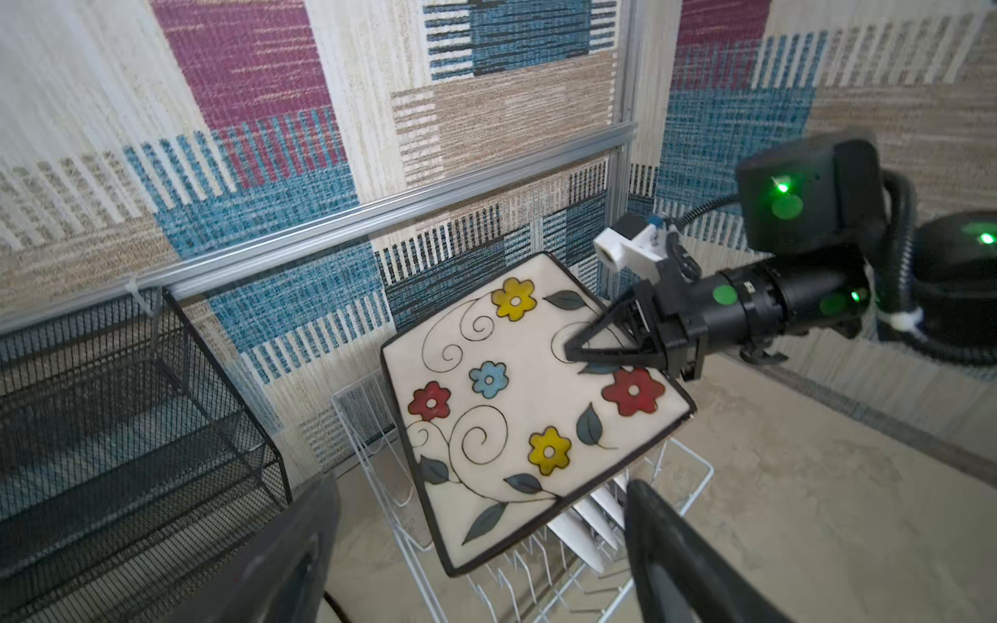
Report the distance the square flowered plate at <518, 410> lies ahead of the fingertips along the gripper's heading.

0.163 m

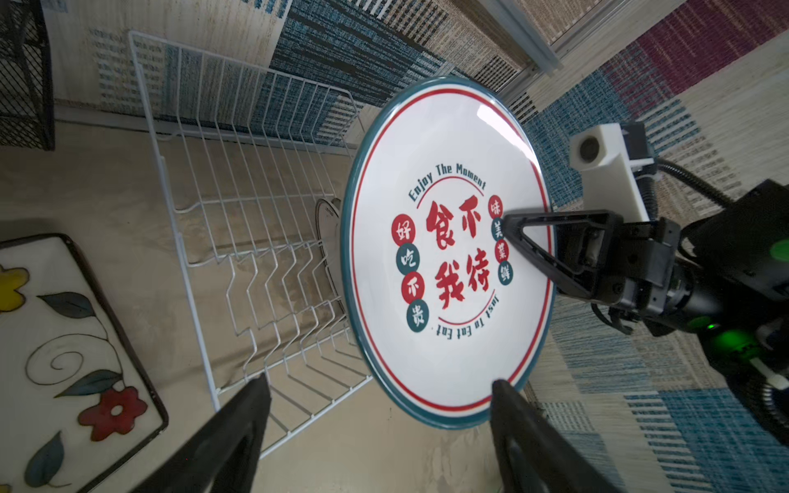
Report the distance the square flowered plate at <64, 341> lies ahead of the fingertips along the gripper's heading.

0.117 m

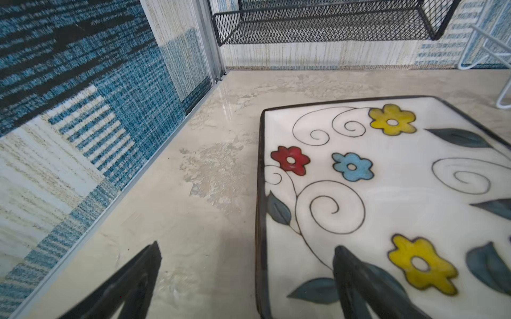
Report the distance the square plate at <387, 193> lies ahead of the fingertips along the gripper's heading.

0.057 m

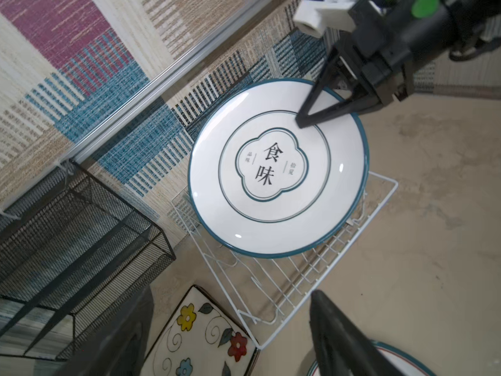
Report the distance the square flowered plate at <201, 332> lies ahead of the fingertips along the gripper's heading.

0.196 m

